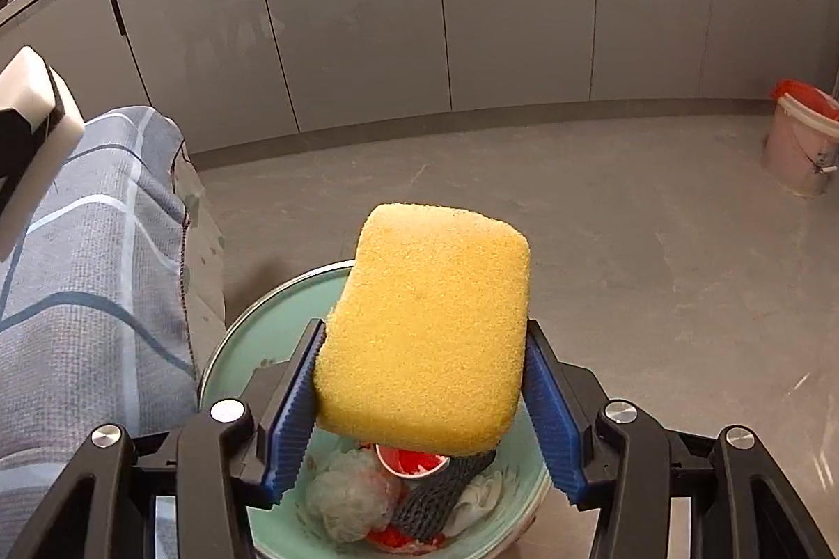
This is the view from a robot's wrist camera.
Operator: how wide would u say the yellow sponge at (420, 358) is
Answer in a sentence.
Robot: From the image, the width of the yellow sponge at (420, 358) is estimated at 5.0 cm.
Operator: Find the distance between the yellow sponge at (420, 358) and the camera. Answer in a sentence.
Robot: Looking through the camera, the yellow sponge at (420, 358) is about 9.9 cm away.
